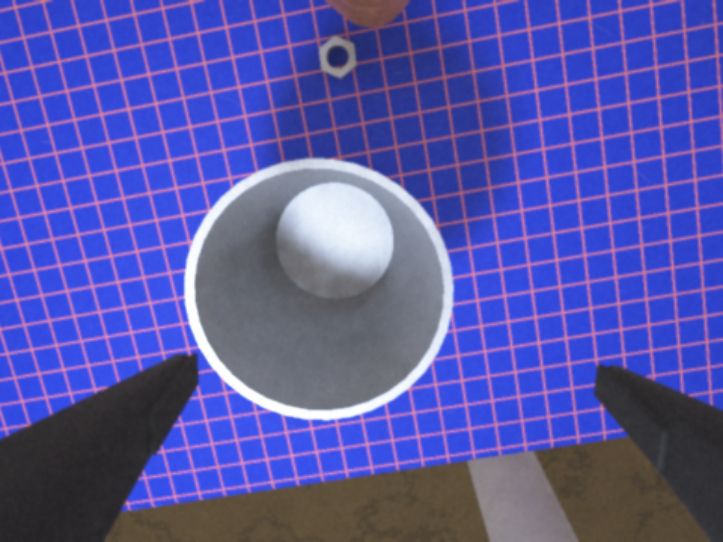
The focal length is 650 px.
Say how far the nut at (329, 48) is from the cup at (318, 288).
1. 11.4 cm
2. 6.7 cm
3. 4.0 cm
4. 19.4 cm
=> 1.
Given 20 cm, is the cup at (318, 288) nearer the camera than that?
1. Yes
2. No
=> 2.
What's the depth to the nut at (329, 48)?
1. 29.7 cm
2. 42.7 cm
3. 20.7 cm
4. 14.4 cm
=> 1.
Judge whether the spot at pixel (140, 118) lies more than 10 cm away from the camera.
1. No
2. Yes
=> 2.
